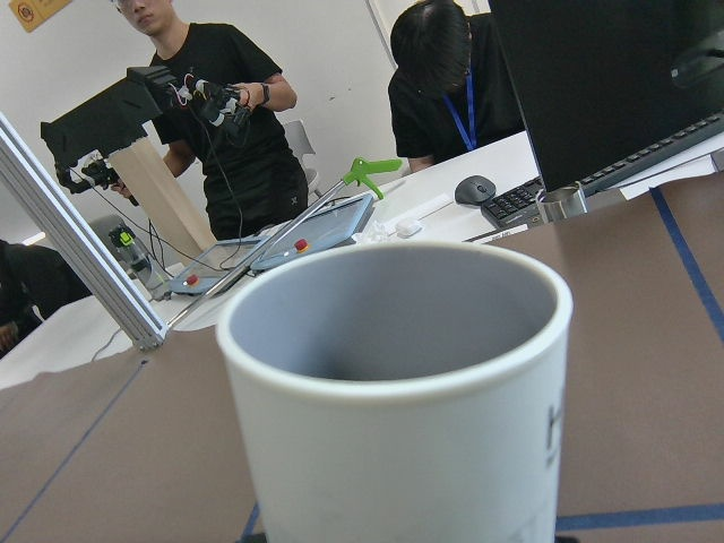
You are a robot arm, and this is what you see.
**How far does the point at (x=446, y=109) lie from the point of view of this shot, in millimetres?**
Its depth is about 1516 millimetres.

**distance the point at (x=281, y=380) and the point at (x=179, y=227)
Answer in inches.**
roughly 61.8 inches

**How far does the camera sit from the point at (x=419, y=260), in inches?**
The depth is 5.7 inches.

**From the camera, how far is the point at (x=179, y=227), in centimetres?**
Approximately 156.7 centimetres.

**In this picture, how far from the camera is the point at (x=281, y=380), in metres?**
Roughly 0.100 metres.

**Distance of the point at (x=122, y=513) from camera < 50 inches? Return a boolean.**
True

